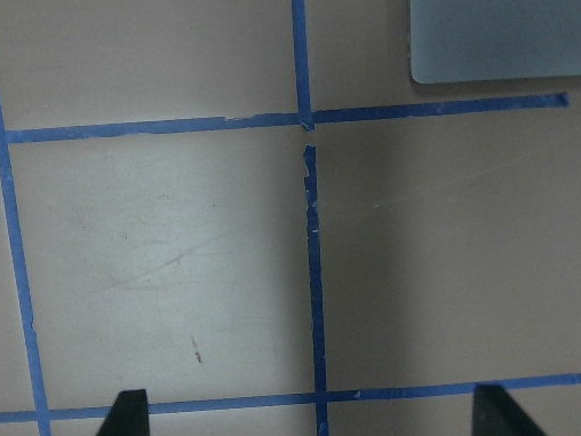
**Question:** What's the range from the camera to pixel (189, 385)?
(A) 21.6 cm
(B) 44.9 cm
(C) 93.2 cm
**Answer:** B

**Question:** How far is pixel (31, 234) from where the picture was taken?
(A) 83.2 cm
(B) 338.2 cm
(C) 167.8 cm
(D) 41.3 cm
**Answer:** D

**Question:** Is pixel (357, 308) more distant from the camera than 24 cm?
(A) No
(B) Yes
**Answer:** B

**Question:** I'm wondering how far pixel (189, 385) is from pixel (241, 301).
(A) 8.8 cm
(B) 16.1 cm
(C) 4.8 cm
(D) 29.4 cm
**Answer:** A

